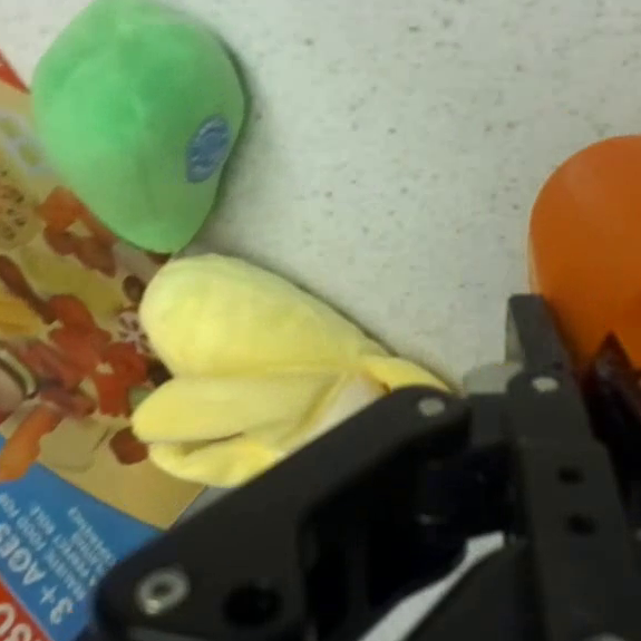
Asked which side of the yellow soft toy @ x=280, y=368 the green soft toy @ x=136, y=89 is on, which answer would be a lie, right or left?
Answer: Right
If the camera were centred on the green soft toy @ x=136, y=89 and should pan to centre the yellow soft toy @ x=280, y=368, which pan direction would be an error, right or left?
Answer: Left
